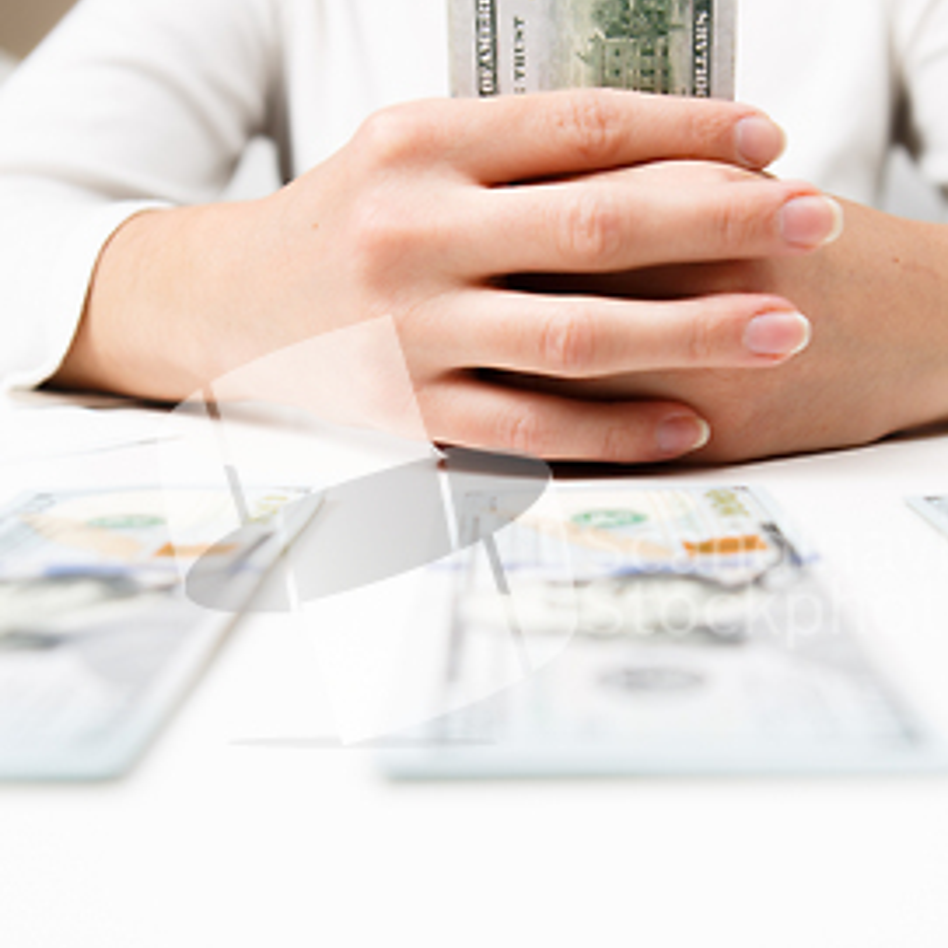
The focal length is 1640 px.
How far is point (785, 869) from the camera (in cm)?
19.7
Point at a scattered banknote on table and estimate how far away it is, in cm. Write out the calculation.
Pixel: (652, 652)
Edges: (428, 631), (911, 708)
Size in the image = sqrt((911 - 428)^2 + (708 - 631)^2) = 489 px
Actual size ≈ 7.1 cm
Distance from the camera = focal length * actual size / size in the image = 1640 * 7.1 / 489 = 23.8 cm
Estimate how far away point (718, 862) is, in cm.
19.8
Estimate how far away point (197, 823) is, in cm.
20.5
